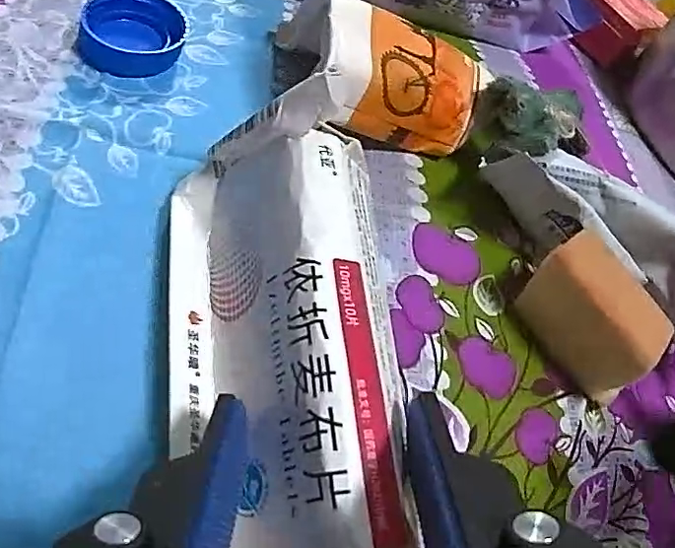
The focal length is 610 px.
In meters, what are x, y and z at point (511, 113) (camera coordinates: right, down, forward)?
(0.066, -0.061, 0.217)

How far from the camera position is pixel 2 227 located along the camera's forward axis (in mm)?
144

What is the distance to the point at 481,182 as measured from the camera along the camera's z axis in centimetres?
23.5

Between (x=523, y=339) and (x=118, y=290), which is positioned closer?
(x=118, y=290)

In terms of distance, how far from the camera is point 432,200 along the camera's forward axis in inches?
8.55

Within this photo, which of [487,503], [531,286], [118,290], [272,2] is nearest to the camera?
[487,503]

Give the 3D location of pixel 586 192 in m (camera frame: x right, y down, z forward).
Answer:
(0.092, -0.030, 0.208)

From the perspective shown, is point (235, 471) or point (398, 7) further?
point (398, 7)

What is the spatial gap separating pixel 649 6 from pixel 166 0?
39.9cm

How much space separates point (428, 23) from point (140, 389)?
0.782 ft

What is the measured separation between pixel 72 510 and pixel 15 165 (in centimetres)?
9.9

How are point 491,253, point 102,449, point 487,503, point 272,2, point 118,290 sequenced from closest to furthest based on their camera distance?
point 487,503
point 102,449
point 118,290
point 491,253
point 272,2

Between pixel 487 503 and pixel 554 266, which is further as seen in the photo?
pixel 554 266

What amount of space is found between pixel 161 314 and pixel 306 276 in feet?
0.15

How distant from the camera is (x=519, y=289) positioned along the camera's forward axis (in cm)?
21.0

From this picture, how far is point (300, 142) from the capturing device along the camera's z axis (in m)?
0.14

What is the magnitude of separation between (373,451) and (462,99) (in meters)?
0.15

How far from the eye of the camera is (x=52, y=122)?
6.62 inches

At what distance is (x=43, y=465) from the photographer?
0.386 feet

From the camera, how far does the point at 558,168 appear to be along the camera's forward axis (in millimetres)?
211

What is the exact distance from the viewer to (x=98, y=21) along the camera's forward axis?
19.5cm

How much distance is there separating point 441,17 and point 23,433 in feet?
0.87

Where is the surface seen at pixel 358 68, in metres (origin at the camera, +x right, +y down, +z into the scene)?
(0.007, -0.066, 0.187)
